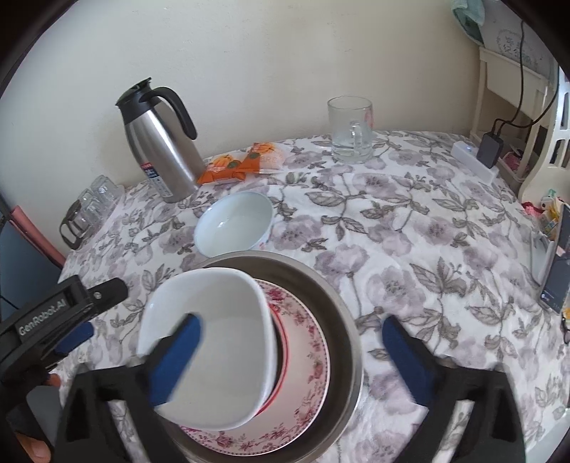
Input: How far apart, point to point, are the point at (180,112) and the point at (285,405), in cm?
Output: Roughly 43.7 centimetres in a straight line.
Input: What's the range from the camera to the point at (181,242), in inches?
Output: I'd estimate 13.9 inches.
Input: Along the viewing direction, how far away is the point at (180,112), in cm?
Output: Looks like 28.5 centimetres.
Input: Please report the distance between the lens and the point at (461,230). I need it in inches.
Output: 9.9 inches or so.
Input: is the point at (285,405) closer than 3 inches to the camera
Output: no
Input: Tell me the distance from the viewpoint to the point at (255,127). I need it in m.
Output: 0.477 metres or so.
